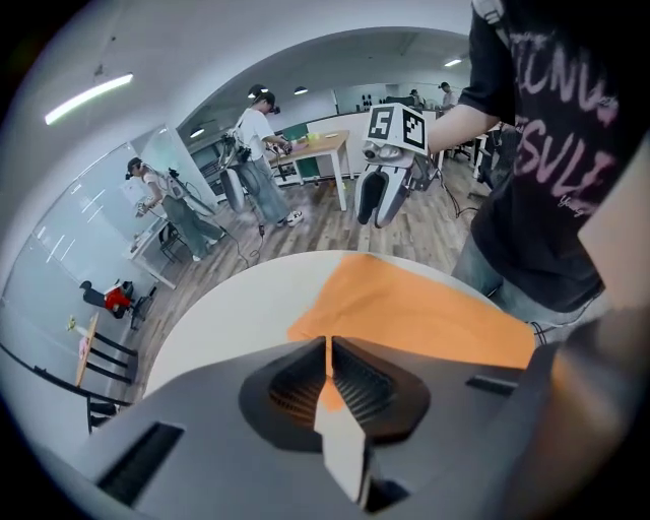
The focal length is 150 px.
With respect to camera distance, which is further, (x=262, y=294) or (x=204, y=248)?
(x=204, y=248)

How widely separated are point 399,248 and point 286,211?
50.31 inches

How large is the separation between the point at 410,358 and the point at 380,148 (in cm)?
27.7

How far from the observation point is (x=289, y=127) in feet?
5.86

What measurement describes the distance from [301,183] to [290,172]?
0.39 m

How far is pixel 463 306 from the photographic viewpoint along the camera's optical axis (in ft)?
0.70

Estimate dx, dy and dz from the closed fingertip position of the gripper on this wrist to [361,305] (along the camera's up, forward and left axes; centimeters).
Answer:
(-2.3, 16.0, -5.7)

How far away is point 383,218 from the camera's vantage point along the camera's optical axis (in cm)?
24.0

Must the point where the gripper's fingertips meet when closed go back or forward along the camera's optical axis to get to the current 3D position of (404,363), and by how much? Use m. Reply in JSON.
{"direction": "back", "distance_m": 0.044}

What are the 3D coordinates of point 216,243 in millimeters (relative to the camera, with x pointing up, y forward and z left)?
(312, 2079, 1685)

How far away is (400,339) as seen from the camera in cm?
21.8

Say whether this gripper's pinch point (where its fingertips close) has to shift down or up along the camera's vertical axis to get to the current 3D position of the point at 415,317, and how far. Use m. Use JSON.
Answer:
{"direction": "down", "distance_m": 0.039}

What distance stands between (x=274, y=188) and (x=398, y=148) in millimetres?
1578

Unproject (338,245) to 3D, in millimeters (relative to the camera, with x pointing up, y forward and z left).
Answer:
(168, 1415, -124)

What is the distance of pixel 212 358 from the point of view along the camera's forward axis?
273 mm

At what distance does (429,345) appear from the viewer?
19.9 cm

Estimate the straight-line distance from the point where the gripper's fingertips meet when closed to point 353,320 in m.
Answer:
0.16

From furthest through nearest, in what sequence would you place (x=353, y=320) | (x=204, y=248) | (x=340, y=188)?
(x=204, y=248), (x=340, y=188), (x=353, y=320)

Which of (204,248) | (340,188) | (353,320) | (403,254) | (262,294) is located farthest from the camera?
(204,248)

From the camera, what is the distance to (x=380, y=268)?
304mm

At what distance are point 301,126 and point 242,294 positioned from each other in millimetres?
2478

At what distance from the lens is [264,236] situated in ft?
5.96

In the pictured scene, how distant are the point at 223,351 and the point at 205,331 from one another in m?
0.10

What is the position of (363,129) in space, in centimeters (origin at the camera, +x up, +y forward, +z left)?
(181.2, 164.7, -50.9)

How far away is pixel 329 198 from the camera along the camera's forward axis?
6.540ft

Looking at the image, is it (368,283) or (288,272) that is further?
(288,272)
